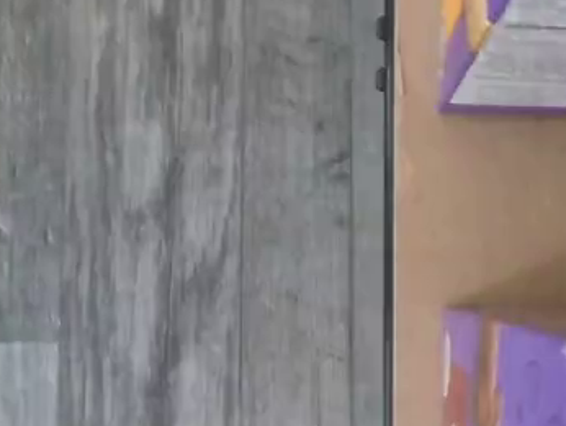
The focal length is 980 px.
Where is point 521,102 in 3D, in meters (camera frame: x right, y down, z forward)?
(0.081, -0.037, 0.328)

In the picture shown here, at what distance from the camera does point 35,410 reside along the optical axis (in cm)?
42.8

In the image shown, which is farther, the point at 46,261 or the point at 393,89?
the point at 46,261

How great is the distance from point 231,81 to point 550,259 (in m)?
0.16

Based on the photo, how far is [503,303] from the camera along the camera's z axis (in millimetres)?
351

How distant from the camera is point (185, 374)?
1.395 ft

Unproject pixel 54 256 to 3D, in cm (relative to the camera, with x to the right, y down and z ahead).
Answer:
(-9.7, 1.8, 43.2)

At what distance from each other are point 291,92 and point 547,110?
0.13m

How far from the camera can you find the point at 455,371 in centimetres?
29.8

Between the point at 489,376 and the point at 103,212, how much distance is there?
9.41 inches

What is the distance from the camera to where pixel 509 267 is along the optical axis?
35.2 centimetres

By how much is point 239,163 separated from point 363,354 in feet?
0.32

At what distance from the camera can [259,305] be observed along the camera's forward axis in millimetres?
426

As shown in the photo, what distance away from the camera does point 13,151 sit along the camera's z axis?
43.6 centimetres

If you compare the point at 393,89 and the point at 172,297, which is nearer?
the point at 393,89

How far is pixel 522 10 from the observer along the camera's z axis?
0.703ft

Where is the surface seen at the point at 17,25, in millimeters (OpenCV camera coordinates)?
(-115, -82, 439)

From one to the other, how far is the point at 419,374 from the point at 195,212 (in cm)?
13.0

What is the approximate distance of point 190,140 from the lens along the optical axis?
43.2cm

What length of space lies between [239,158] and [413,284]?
0.11m

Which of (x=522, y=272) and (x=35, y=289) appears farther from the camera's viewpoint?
(x=35, y=289)
